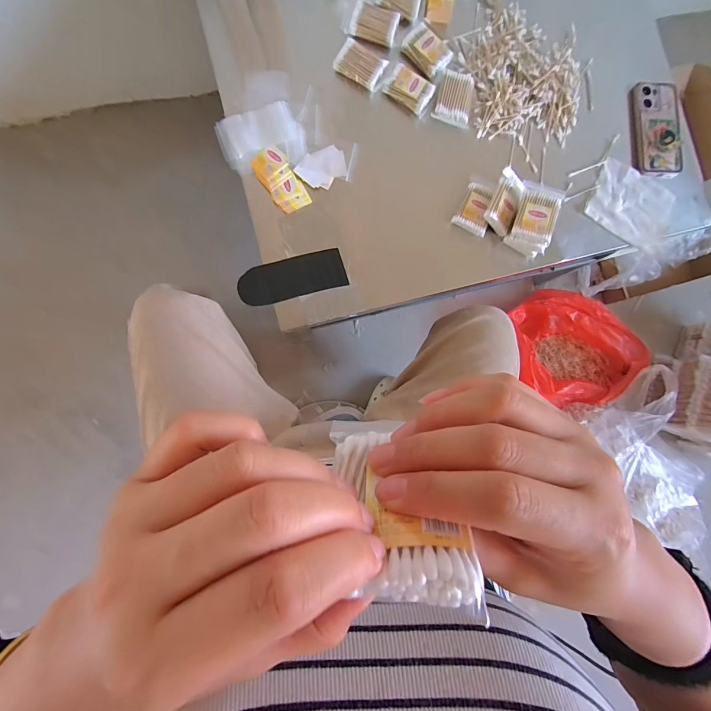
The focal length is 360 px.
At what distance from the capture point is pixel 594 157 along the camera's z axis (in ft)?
2.025

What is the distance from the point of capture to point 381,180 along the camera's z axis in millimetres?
584

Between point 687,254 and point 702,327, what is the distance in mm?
236

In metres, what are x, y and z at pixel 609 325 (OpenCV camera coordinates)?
(0.700, -0.082, 0.983)

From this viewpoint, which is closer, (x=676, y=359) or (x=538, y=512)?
(x=538, y=512)

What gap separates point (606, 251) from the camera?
0.633 m

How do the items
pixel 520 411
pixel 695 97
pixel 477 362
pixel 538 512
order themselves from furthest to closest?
pixel 695 97 > pixel 477 362 > pixel 520 411 > pixel 538 512

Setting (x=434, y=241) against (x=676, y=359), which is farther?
(x=676, y=359)

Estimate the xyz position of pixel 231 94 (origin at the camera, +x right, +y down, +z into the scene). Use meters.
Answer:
(-0.194, -0.407, 0.558)

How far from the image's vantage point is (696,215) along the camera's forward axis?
62.3 centimetres

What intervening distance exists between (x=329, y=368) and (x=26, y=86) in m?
1.041

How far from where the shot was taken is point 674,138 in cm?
60.9

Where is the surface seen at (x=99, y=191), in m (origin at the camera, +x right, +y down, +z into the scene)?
(-0.729, -0.466, 1.017)

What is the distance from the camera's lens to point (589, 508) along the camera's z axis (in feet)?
0.415

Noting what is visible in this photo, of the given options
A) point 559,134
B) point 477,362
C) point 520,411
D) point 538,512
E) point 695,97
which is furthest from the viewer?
point 695,97

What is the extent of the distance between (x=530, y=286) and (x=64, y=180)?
1.366 m

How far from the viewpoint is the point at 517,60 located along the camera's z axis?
1.932 feet

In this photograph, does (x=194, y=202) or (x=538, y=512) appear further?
(x=194, y=202)

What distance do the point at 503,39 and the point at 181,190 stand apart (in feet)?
2.900

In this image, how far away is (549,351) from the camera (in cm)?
101.5

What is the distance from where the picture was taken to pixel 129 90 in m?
0.967

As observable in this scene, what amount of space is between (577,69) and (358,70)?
0.361 m

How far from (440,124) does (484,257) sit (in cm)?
23.3
